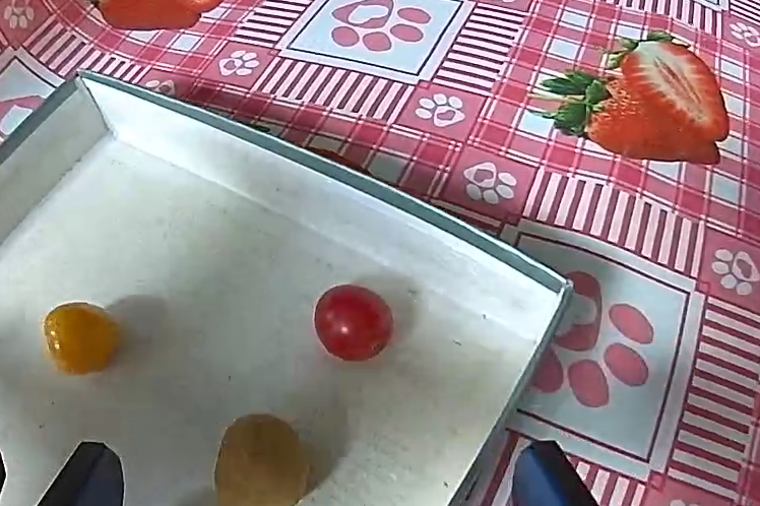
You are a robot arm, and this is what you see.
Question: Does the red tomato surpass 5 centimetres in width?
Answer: Nope.

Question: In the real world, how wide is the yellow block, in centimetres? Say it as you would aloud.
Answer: Not in this picture.

